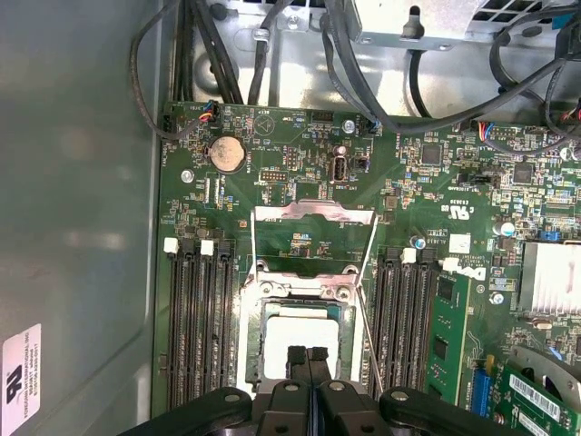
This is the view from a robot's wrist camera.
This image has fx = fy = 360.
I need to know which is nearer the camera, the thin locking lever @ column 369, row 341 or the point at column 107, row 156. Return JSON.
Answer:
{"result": "point at column 107, row 156"}
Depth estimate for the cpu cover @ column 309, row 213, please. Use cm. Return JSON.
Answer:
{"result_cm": 21.5}
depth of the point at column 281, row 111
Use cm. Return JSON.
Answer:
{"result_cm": 21.6}
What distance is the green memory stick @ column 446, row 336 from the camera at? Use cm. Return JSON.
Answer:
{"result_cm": 20.2}
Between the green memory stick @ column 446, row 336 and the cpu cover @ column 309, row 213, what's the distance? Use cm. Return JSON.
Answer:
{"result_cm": 10.4}
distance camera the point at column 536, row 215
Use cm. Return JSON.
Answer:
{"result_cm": 22.2}
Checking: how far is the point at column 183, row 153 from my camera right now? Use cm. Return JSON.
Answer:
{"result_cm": 21.5}
